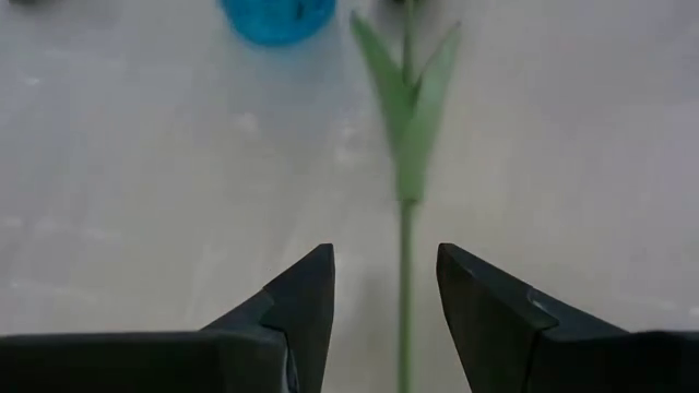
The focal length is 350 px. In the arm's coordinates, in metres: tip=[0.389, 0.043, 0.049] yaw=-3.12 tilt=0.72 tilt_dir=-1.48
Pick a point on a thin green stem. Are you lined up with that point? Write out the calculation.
Thin green stem: pixel (406, 272)
Going straight down, the gripper lands at: (383, 284)
Error right in the image ≈ 0.011 m
Error up in the image ≈ 0.006 m
Image right, in the arm's axes = (cos(yaw), sin(yaw)) = (cos(-3.12), sin(-3.12)) = (-1.000, -0.022)
Image up, in the arm's axes = (-sin(yaw), cos(yaw)) = (0.022, -1.000)
Move = error right × image right + error up × image up = 0.011 × (-1.000, -0.022) + 0.006 × (0.022, -1.000) = (-0.011, -0.006) m
New position = tip + move = (0.389, 0.043) + (-0.011, -0.006) = (0.378, 0.037) m
Distance to move = √((-0.011)² + (-0.006)²) = 0.013 m
Lined up (within 0.02 m)? 0.013 < 0.02, so yes
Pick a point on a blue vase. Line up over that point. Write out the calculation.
Blue vase: pixel (277, 16)
Going straight down, the gripper lands at: (383, 284)
Error right in the image ≈ -0.050 m
Error up in the image ≈ 0.133 m
Image right, in the arm's axes = (cos(yaw), sin(yaw)) = (cos(-3.12), sin(-3.12)) = (-1.000, -0.022)
Image up, in the arm's axes = (-sin(yaw), cos(yaw)) = (0.022, -1.000)
Move = error right × image right + error up × image up = -0.050 × (-1.000, -0.022) + 0.133 × (0.022, -1.000) = (0.053, -0.132) m
New position = tip + move = (0.389, 0.043) + (0.053, -0.132) = (0.442, -0.089) m
Distance to move = √(0.053² + (-0.132)²) = 0.142 m
Lined up before moving (within 0.02 m)? 0.142 ≥ 0.02, so no
